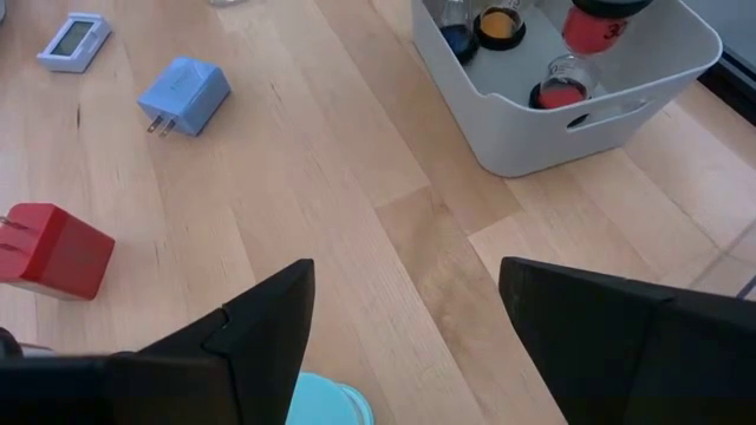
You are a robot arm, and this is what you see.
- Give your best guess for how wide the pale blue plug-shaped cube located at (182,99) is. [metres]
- 0.060 m
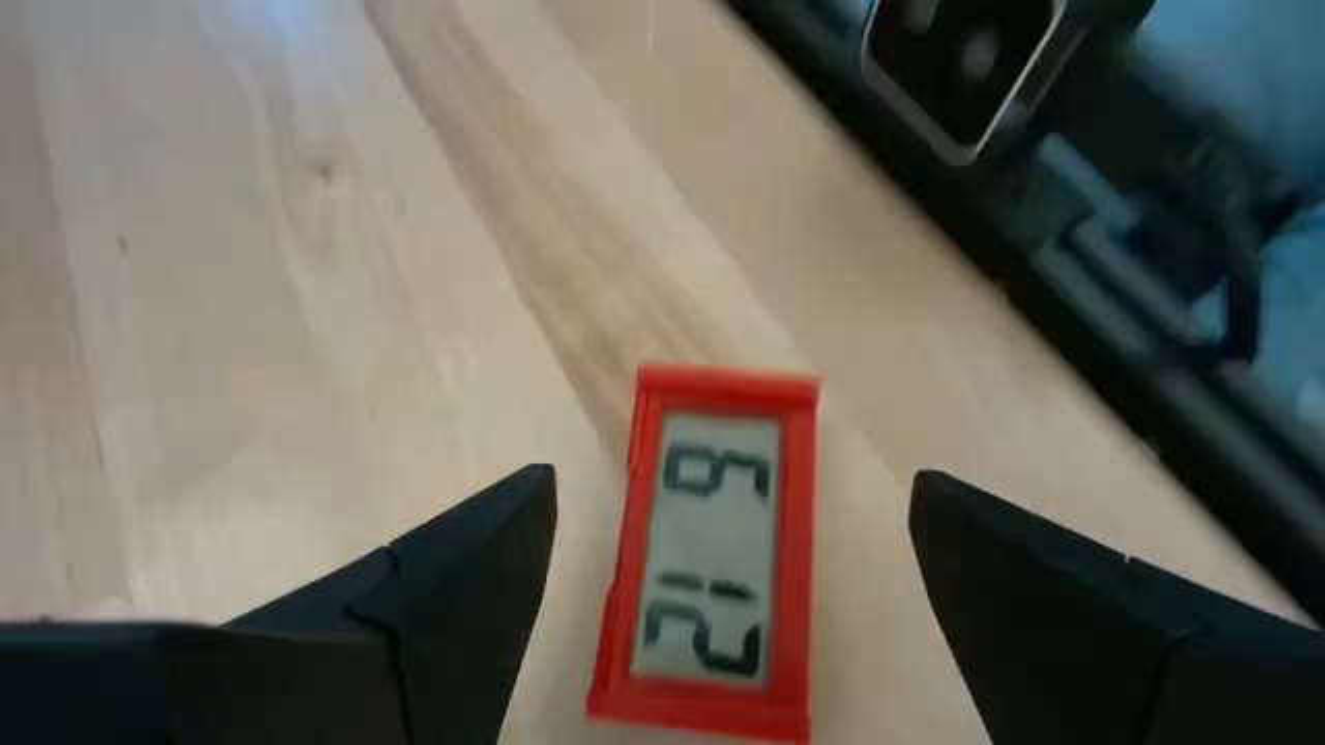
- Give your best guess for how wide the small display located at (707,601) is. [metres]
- 0.023 m
